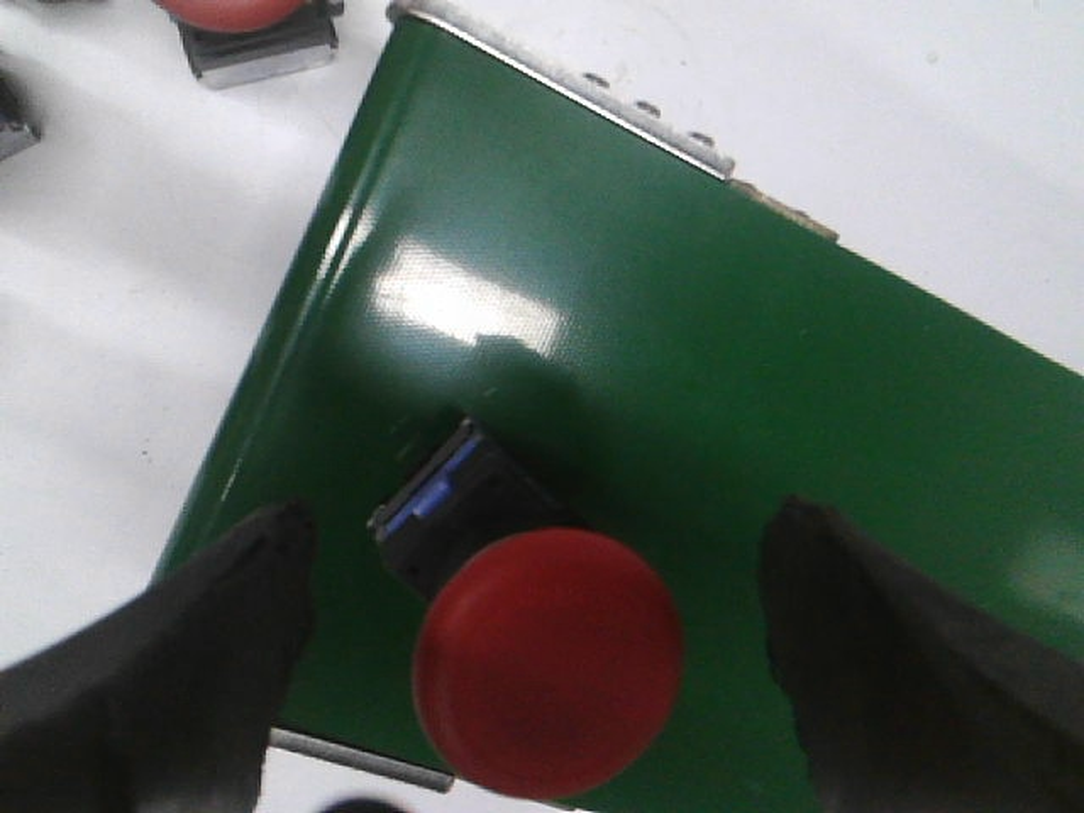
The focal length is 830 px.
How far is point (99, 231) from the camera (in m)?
0.223
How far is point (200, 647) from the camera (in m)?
0.085
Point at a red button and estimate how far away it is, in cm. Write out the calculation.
Position in the image: (547, 656)
Edges: (449, 763), (646, 566)
Span in the image = √((646 - 449)² + (763 - 566)²) = 279 px
Physical span ≈ 4.0 cm
Depth = focal length × physical span / span in the image = 830 × 4.0 / 279 = 11.9 cm
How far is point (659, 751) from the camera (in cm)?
20.5
